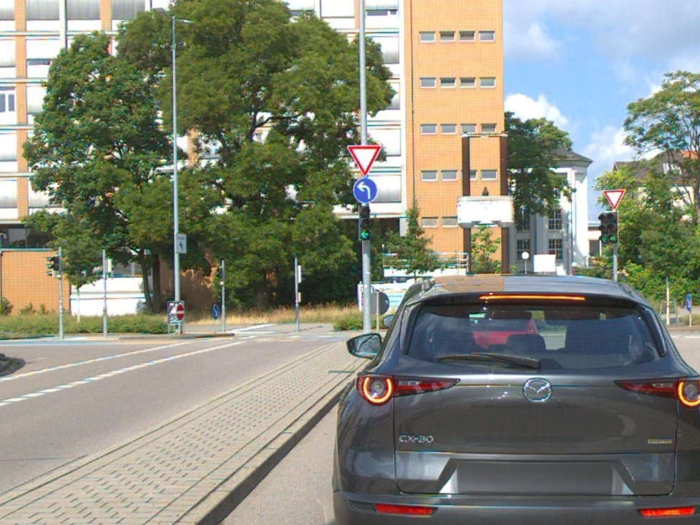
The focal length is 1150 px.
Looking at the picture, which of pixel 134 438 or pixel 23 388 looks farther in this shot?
pixel 23 388

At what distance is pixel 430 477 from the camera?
4.71 metres

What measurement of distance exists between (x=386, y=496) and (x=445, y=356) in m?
0.60

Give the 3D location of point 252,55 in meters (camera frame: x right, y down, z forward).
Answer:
(-5.55, -11.32, 66.97)

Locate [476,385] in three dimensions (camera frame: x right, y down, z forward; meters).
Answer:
(0.51, 0.48, 4.63)

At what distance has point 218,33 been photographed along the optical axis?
66644mm

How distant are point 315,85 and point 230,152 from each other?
1182 centimetres

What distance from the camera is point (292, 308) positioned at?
65702 mm

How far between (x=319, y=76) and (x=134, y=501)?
61.0 meters

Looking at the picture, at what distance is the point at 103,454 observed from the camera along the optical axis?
9725mm

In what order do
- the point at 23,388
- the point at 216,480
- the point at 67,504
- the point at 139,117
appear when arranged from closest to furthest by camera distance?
the point at 67,504 < the point at 216,480 < the point at 23,388 < the point at 139,117

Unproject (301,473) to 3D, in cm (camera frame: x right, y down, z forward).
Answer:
(-37, 159, 916)

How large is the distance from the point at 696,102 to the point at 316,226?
95.4 ft

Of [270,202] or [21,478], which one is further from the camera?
[270,202]

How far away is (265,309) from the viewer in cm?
7190

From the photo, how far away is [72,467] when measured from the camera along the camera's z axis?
30.0 ft

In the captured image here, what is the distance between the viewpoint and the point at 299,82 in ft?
220

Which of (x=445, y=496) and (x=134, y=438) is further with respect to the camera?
(x=134, y=438)

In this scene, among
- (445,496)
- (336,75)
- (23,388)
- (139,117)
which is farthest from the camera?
(336,75)

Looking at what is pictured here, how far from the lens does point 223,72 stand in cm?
6734

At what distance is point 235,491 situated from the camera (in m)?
7.86

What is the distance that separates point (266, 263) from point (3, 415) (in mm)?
51509

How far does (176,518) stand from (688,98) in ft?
246
